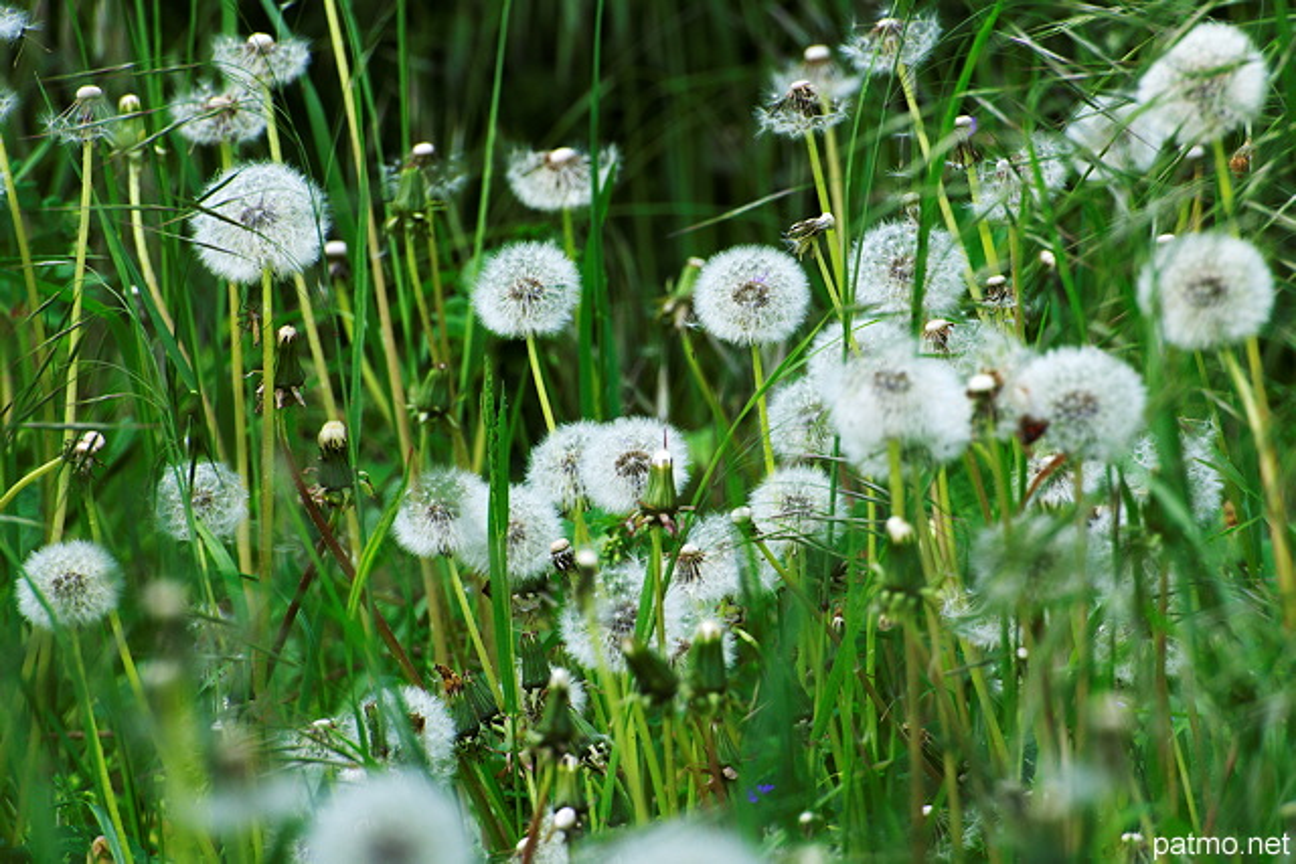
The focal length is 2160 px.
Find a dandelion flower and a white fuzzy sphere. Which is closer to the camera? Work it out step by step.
Dandelion flower: pixel (900, 409), depth: about 62.1 cm
White fuzzy sphere: pixel (260, 223), depth: about 80.8 cm
Compare the depths: 62.1 < 80.8
Closer to the camera: dandelion flower
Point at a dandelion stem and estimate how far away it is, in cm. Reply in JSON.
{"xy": [75, 338], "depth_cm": 84.0}
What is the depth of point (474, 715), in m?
0.747
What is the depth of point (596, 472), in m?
0.767
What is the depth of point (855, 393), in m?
0.630
